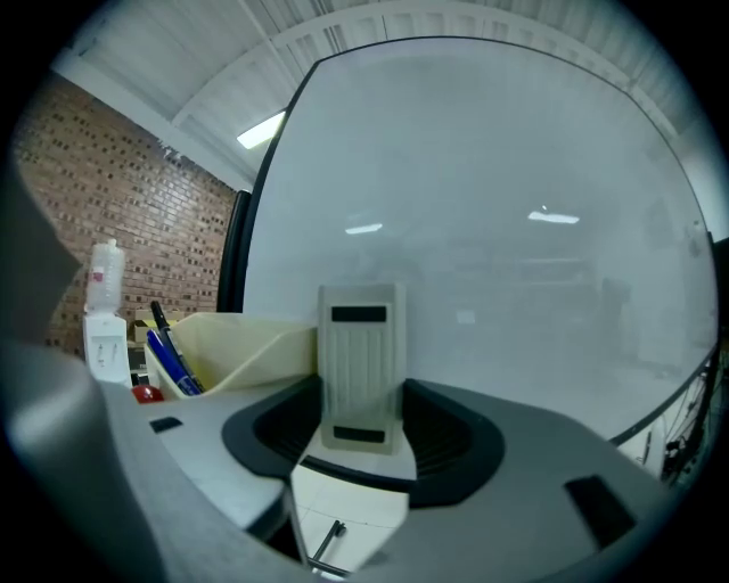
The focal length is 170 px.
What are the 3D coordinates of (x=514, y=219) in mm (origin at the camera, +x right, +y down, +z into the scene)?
(118, -54, 103)

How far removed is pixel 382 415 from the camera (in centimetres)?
8.6

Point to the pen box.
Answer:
(246, 347)

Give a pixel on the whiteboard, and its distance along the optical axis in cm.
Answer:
(490,228), 10.8 cm

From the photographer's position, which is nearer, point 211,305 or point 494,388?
point 494,388

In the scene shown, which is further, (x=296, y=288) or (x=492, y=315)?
(x=296, y=288)

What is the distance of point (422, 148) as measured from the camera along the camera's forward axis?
0.429 ft

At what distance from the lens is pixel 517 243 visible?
0.329 feet

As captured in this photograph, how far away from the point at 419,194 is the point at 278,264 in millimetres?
142

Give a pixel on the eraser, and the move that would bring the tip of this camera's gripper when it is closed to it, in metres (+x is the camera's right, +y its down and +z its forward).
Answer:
[362, 364], offset (0.007, -0.012, -0.018)

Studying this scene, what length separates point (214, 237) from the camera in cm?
160.8

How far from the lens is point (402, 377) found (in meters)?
0.085

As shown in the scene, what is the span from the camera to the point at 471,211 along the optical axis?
0.113m

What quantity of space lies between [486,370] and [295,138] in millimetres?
331

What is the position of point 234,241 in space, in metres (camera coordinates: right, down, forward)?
(-0.152, -0.055, 0.173)

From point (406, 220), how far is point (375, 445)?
158mm

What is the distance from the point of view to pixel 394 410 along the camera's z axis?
8.5cm

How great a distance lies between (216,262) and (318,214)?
89.38 inches

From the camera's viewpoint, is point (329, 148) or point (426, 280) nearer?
point (426, 280)

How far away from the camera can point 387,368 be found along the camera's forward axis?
8.5cm
